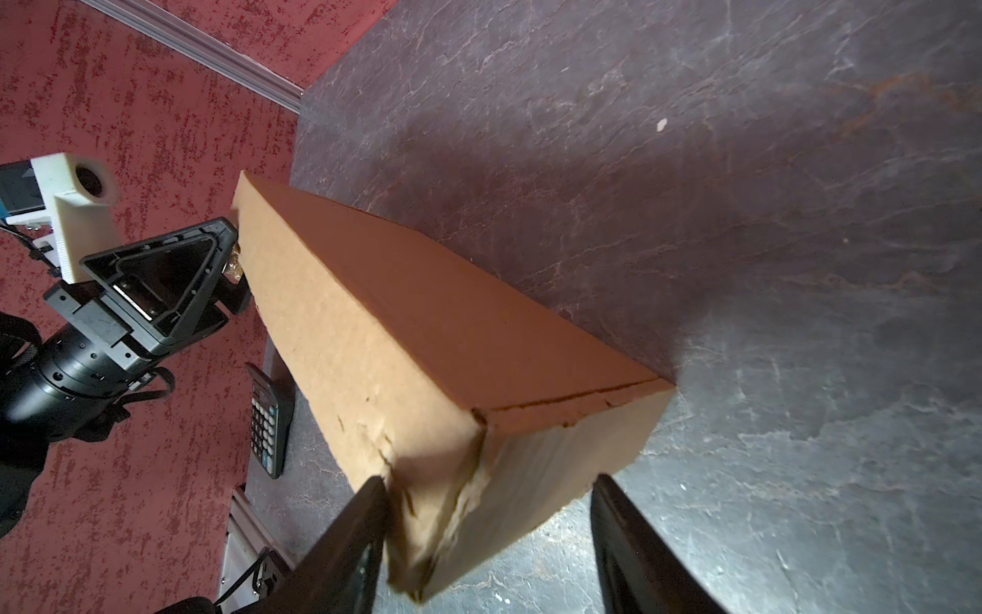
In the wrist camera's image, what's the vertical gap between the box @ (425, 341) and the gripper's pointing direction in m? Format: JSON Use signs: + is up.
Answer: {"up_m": 0.028}
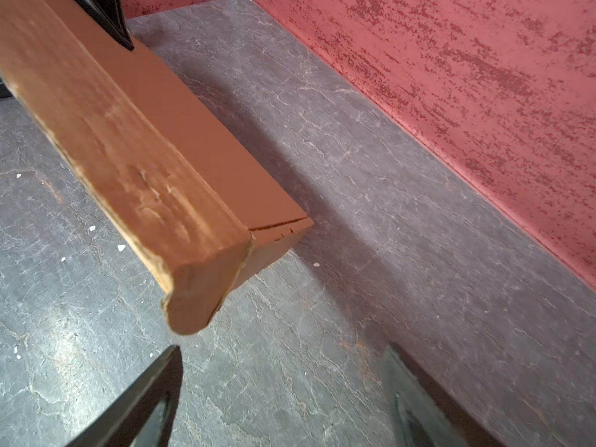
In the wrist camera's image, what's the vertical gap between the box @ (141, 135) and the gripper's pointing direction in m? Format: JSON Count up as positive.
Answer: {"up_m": 0.069}
